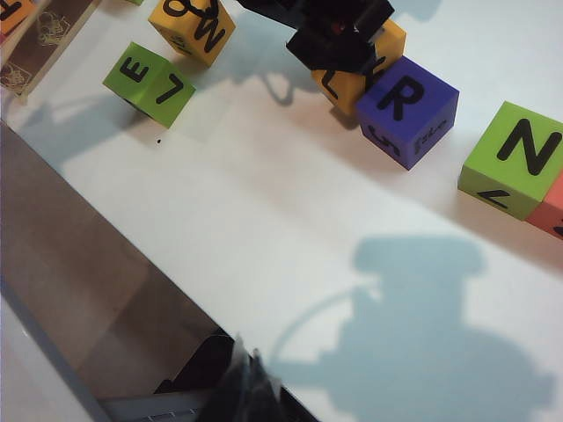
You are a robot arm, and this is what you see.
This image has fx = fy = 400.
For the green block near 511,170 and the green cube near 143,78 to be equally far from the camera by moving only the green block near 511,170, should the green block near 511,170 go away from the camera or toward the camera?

Away from the camera

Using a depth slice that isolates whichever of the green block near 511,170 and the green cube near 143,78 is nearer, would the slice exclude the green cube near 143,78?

Yes

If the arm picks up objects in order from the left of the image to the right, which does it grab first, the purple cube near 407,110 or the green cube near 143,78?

The green cube

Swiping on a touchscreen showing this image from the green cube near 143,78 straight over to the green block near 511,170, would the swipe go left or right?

Right

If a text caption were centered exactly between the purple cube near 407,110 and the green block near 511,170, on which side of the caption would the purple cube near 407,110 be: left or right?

Left

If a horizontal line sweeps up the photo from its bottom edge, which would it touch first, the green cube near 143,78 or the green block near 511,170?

The green block

